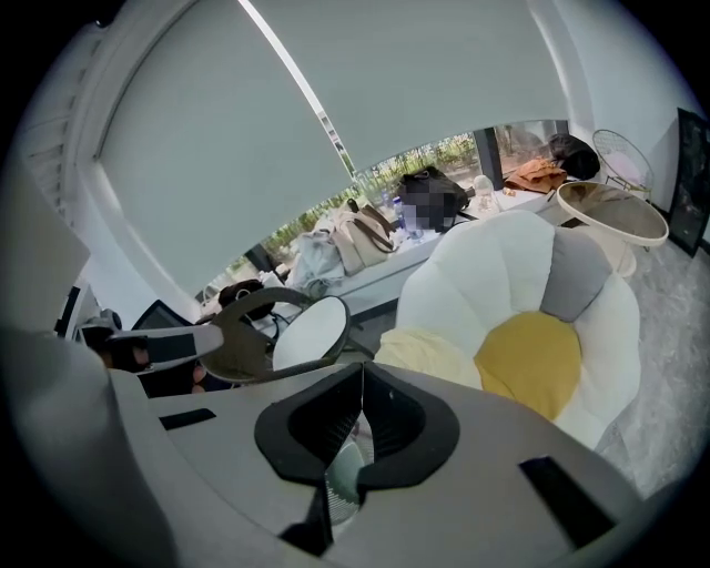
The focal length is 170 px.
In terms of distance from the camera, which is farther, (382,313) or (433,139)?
(382,313)

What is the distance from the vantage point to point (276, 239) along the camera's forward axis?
122.2 cm

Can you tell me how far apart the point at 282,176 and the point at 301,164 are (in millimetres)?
114

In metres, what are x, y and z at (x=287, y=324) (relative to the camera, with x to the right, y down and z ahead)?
(-0.506, 0.270, 1.025)

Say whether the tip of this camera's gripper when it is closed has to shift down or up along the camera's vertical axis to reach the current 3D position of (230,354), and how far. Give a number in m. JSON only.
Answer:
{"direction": "down", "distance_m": 0.203}

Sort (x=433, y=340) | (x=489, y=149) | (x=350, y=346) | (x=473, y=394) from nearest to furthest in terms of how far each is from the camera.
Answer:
(x=473, y=394), (x=433, y=340), (x=350, y=346), (x=489, y=149)

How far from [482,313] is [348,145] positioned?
0.887m

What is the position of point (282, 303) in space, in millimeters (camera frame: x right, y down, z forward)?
(-512, 125, 972)

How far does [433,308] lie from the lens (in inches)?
19.32

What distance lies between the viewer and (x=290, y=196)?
0.764m

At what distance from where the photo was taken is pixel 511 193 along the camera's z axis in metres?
0.711

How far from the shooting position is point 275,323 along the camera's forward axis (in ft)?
3.195

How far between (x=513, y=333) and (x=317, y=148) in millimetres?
1088

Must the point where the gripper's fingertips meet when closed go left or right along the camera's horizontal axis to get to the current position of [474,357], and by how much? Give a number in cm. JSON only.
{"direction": "right", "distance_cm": 36.0}

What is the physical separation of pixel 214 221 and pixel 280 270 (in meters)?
0.519

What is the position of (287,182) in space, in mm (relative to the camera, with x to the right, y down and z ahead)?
(-386, -504, 722)

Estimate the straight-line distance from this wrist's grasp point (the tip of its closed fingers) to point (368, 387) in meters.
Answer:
0.020

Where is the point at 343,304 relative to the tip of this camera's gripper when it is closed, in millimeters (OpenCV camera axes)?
(-79, 31, 548)

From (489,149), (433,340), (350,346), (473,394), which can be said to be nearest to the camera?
(473,394)

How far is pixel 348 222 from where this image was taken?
2.330ft

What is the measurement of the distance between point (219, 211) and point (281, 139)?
547 mm

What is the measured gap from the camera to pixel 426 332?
1.476ft

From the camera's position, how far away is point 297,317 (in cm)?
76.4

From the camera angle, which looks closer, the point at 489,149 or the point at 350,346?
the point at 350,346

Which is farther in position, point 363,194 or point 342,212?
point 363,194

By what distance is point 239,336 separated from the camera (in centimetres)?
57.5

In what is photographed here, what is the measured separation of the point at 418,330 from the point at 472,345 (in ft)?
0.672
